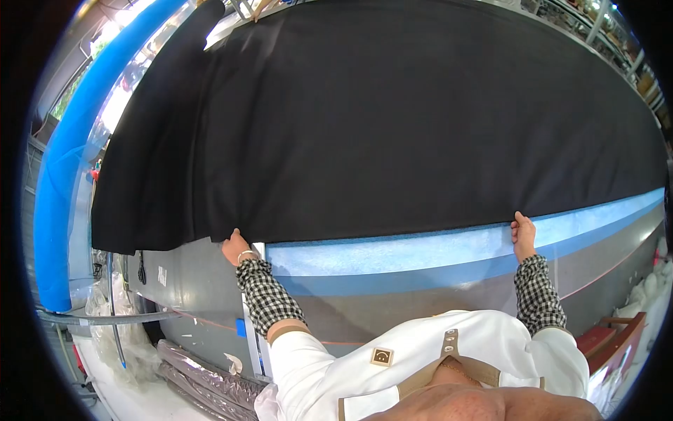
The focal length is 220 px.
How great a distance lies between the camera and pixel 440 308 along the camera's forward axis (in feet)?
1.522

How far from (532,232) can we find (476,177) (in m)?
0.224

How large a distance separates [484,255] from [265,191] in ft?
2.171

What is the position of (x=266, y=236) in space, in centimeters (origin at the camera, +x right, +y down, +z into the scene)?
(-20.6, 7.5, 60.8)

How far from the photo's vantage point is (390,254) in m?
0.534

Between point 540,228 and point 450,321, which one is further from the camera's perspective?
point 540,228

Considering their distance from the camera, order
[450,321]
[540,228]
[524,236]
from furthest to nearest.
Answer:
1. [540,228]
2. [524,236]
3. [450,321]

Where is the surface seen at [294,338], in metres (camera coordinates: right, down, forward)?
(-0.071, 0.204, 0.298)

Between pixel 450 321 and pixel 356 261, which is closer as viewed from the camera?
pixel 450 321

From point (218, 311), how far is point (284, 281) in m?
0.318

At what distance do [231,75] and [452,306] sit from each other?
4.293ft

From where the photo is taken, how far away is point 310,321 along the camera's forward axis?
0.540 meters

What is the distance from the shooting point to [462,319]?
270mm

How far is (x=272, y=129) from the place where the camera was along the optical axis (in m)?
0.669

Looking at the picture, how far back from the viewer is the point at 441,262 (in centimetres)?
49.5

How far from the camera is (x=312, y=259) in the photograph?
0.571 m

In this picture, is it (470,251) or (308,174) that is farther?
(308,174)

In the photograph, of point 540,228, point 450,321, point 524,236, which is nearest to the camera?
point 450,321

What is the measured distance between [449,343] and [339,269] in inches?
14.31

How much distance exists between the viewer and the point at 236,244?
0.549 meters

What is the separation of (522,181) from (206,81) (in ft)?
4.901

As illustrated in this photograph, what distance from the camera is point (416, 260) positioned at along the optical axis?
516 millimetres

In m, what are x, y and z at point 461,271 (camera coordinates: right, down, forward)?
(0.329, 0.165, 0.490)
